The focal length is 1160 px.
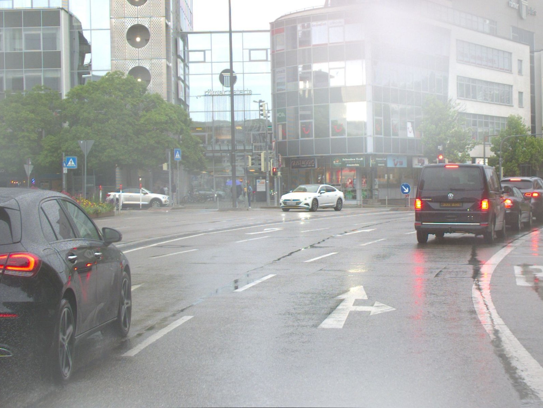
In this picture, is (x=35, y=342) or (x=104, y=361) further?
(x=104, y=361)

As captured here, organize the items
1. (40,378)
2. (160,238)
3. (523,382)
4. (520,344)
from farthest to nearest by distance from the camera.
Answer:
(160,238) → (520,344) → (523,382) → (40,378)

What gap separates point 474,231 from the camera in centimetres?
3099

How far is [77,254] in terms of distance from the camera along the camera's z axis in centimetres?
774

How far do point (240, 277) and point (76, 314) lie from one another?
33.0ft

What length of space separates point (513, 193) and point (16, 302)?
80.1ft

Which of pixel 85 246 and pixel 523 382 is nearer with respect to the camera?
pixel 85 246

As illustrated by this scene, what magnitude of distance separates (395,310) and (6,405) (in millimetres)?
6494

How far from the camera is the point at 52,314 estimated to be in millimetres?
7693

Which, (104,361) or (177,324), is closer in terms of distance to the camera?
(104,361)

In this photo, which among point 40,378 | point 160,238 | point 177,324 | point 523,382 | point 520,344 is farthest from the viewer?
point 160,238

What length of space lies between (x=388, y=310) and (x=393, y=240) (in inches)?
539

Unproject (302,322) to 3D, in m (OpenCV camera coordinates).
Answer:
(0.32, 1.20, 11.88)

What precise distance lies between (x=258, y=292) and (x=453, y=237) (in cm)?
1358

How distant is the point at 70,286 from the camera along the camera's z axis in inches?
317

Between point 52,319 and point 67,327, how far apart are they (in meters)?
0.15

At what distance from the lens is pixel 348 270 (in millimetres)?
18428

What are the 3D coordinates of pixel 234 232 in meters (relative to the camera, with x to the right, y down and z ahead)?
(-0.97, 0.75, 30.44)

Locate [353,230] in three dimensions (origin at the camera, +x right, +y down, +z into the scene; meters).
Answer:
(2.20, 0.71, 31.05)

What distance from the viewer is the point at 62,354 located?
7.90m

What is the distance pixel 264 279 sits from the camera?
669 inches

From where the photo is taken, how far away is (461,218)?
27675mm

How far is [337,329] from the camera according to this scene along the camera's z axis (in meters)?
11.4
